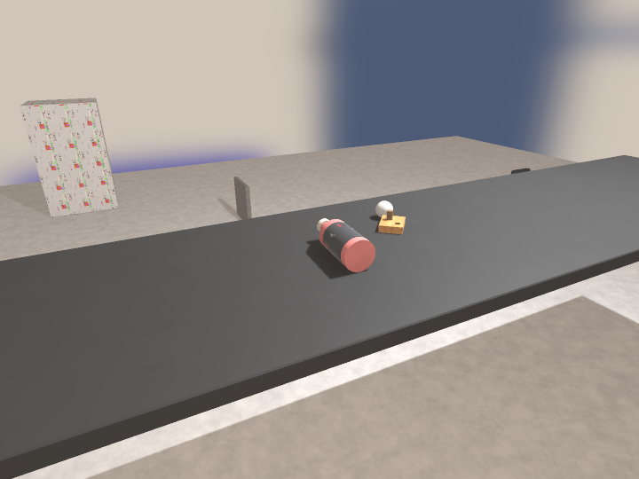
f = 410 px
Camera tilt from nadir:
66°
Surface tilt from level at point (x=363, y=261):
90°
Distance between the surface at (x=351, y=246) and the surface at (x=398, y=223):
23.1 centimeters
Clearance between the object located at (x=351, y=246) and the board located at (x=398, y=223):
9.7 centimeters
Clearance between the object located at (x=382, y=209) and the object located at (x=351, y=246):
15.1 centimeters
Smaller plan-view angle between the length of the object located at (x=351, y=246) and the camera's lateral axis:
67°
